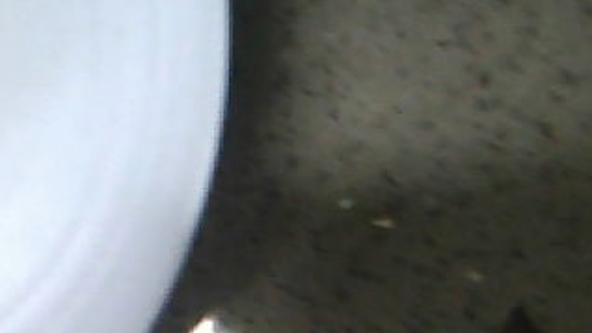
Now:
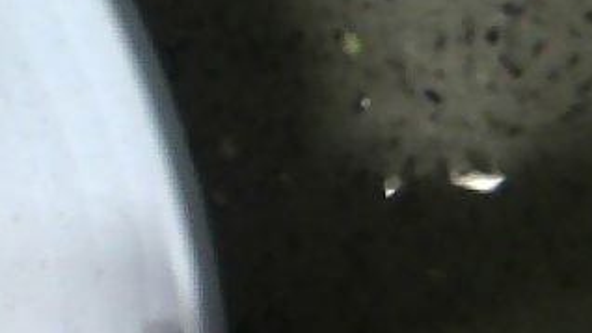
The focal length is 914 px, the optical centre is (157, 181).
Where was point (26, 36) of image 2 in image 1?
out of view
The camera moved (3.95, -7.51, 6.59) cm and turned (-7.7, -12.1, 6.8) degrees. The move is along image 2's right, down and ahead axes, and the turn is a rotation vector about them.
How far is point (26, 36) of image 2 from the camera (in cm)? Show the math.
In image 1: out of view, so can't triangulate
Depth by eye: about 12.6 cm
